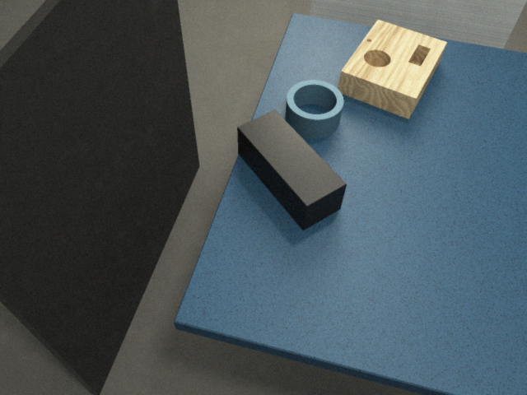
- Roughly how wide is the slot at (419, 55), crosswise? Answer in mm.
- 25 mm.
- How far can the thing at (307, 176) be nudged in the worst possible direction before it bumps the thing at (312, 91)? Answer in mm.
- 35 mm.
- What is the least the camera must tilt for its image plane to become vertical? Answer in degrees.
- 54 deg.
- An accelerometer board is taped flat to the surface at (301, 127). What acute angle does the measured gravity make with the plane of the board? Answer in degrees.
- 0 deg.
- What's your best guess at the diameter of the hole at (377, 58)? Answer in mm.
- 51 mm.
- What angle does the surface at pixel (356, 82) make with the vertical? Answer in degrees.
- 0 deg.
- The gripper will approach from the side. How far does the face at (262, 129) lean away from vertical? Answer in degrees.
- 90 deg.
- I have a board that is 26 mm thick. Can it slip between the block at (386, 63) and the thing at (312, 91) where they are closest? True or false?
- True.
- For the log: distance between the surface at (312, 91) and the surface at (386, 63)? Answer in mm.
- 169 mm.
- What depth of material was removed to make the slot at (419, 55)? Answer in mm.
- 39 mm.
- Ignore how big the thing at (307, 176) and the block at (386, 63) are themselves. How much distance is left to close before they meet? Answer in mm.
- 171 mm.
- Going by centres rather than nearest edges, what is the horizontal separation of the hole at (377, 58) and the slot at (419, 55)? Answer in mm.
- 83 mm.
